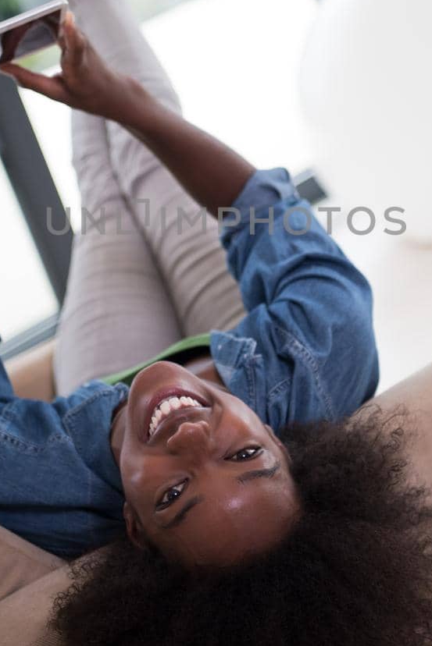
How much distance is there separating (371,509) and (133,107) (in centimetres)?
77

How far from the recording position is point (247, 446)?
135 centimetres

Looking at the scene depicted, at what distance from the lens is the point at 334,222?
3704 millimetres

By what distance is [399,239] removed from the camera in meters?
3.34

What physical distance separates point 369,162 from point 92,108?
1.30 metres

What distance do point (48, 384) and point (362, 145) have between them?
1.12 meters

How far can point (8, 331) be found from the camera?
11.2ft

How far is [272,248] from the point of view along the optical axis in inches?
67.5

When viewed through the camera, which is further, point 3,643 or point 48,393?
point 48,393

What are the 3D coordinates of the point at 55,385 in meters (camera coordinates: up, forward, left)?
(-0.11, 2.21, 0.29)

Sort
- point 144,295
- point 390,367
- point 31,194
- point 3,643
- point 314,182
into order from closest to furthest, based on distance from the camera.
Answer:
1. point 3,643
2. point 144,295
3. point 390,367
4. point 31,194
5. point 314,182

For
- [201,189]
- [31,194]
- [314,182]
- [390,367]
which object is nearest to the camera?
[201,189]

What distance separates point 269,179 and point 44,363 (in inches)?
25.6

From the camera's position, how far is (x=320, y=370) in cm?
156

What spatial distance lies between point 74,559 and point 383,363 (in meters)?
1.46

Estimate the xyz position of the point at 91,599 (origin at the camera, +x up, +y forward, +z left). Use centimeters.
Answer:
(-28, 125, 13)

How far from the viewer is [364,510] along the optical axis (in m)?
1.31

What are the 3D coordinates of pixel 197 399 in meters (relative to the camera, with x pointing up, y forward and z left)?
(-0.09, 1.41, 0.02)

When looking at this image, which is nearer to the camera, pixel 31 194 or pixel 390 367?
pixel 390 367

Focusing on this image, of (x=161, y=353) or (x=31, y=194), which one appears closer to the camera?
(x=161, y=353)

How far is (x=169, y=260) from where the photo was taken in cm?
221

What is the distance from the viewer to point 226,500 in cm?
130

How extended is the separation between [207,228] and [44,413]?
25.7 inches
